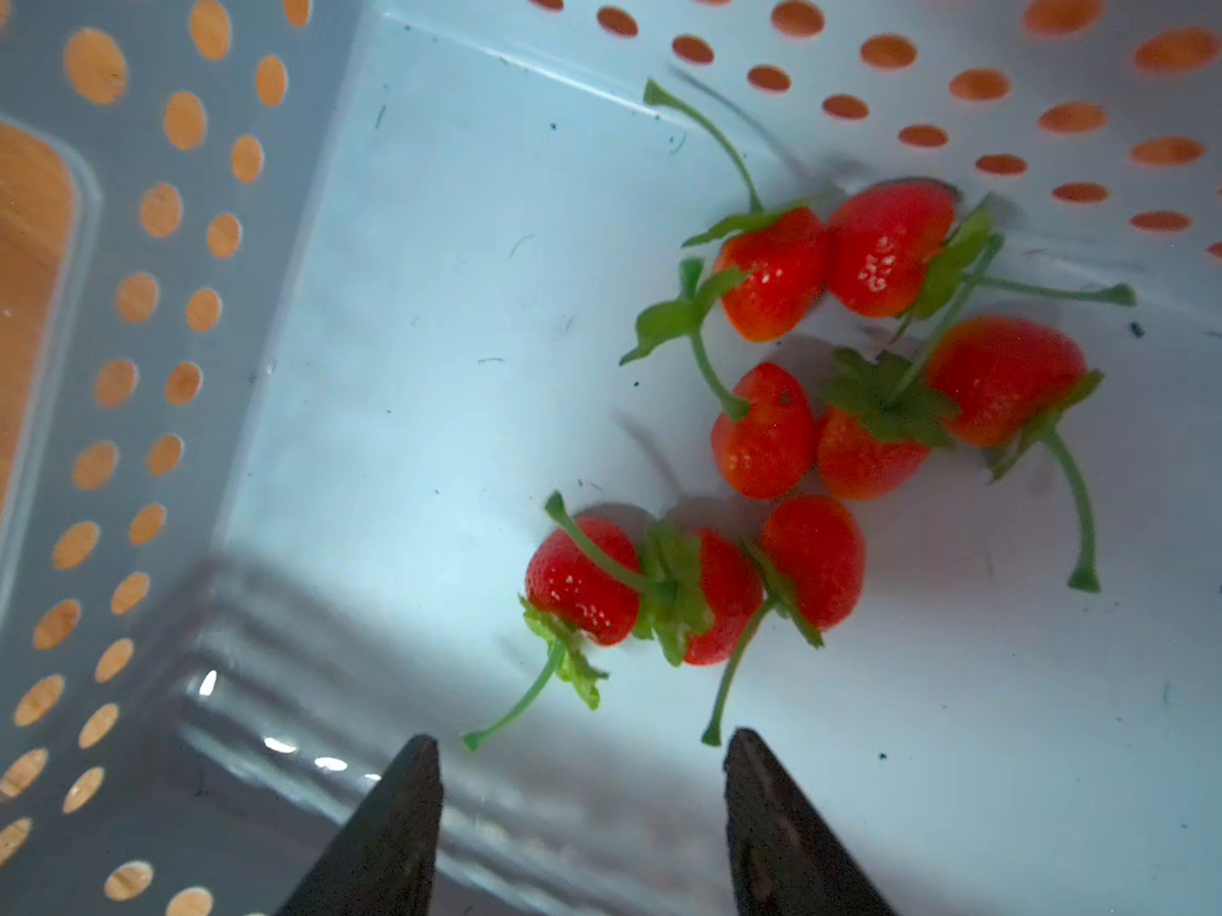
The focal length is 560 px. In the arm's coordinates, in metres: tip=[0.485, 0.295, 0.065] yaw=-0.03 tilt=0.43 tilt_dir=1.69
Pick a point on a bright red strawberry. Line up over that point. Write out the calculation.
Bright red strawberry: at (766, 441)
Going straight down, the gripper lands at: (603, 667)
Gap right in the image ≈ 0.034 m
Gap up in the image ≈ 0.052 m
Image right, in the arm's axes = (cos(yaw), sin(yaw)) = (cos(-0.03), sin(-0.03)) = (1.000, -0.030)
Image up, in the arm's axes = (-sin(yaw), cos(yaw)) = (0.030, 1.000)
Move = gap right * image right + gap up * image up = 0.034 * (1.000, -0.030) + 0.052 * (0.030, 1.000) = (0.036, 0.051) m
Goal = tip + move = (0.485, 0.295) + (0.036, 0.051) = (0.521, 0.346) m
Distance to move = sqrt(0.036^2 + 0.051^2) = 0.062 m
Lined up already (within 0.02 m)? 0.062 >= 0.02, so no
